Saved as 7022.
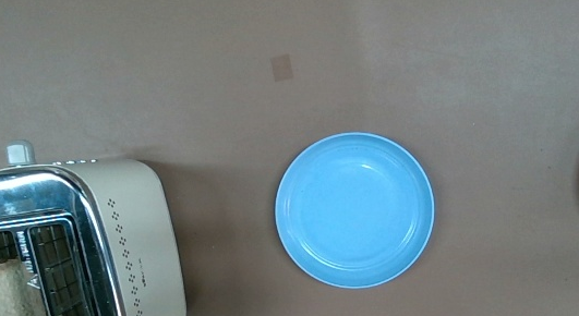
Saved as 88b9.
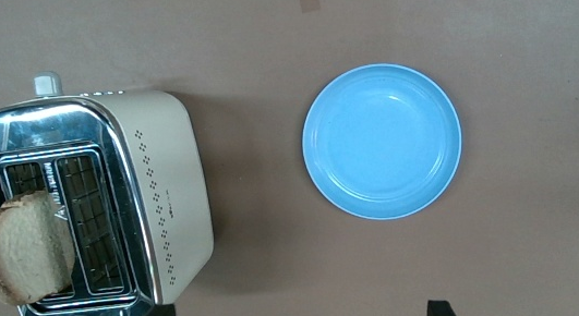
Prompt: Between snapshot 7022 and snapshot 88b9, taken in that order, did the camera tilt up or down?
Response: Down

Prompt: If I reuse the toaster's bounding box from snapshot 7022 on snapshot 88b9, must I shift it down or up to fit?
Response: Up

